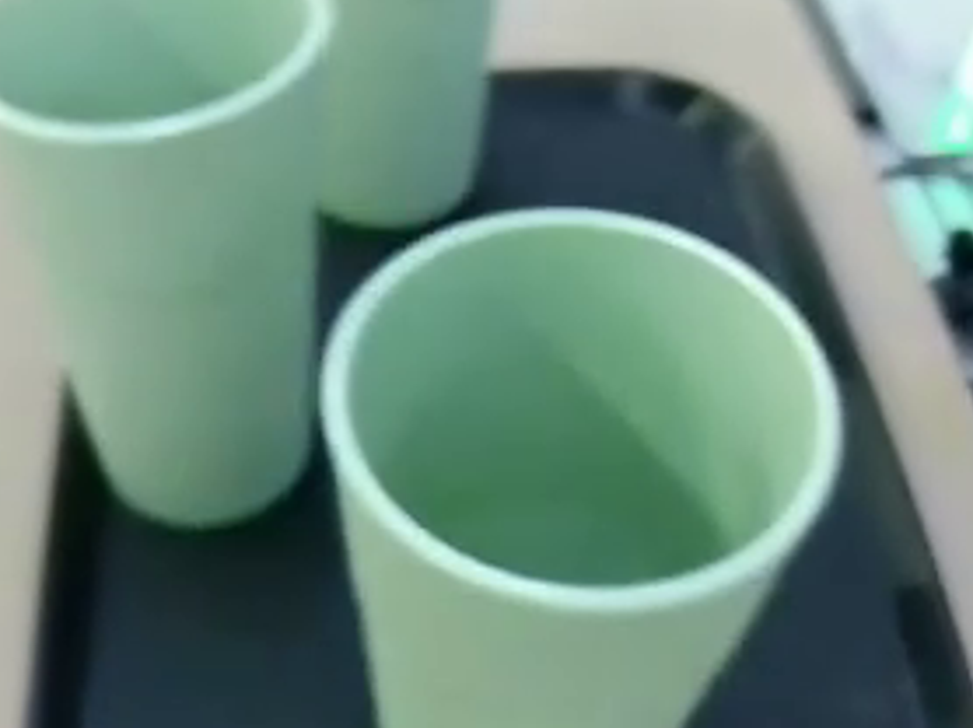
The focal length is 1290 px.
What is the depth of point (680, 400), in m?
0.253
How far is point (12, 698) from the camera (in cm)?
35.9
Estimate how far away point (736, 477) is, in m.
0.248
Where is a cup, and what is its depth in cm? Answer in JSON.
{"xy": [131, 68], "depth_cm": 33.5}
